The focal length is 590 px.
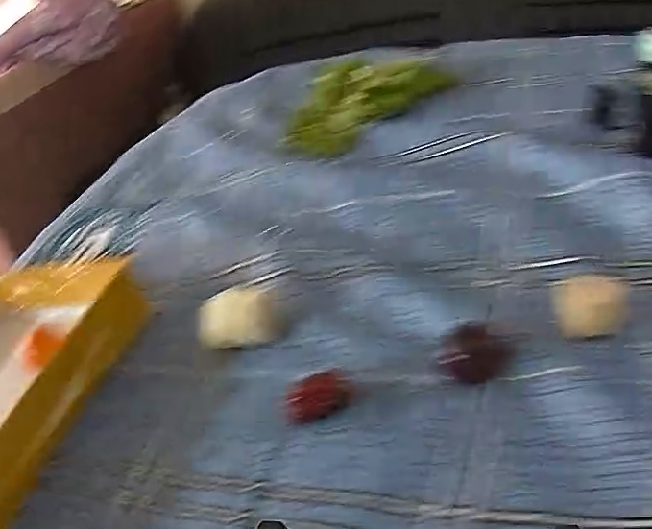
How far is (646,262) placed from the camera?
270 mm

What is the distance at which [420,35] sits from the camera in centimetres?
142.9

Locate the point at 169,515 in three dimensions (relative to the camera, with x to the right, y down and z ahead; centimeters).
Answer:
(-7.3, 10.8, 24.1)

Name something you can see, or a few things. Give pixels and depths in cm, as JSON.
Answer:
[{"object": "red fruit", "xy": [317, 396], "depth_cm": 25.5}]

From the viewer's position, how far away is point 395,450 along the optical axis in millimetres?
230

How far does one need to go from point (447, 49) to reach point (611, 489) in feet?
1.867

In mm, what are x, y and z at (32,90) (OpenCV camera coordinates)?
(-776, -485, 1375)

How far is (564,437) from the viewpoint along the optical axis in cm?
20.6

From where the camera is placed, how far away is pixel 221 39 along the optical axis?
5.513ft

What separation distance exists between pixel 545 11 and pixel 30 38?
4.284 feet

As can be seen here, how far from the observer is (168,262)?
43.6 centimetres

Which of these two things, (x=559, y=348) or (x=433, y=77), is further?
(x=433, y=77)

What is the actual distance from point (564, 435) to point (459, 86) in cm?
42.3

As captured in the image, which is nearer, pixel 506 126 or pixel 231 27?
pixel 506 126

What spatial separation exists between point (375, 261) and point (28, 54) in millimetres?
1483

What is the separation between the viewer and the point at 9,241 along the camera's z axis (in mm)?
1366

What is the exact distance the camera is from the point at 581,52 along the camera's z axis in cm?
53.6

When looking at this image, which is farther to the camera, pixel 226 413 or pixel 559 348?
pixel 226 413
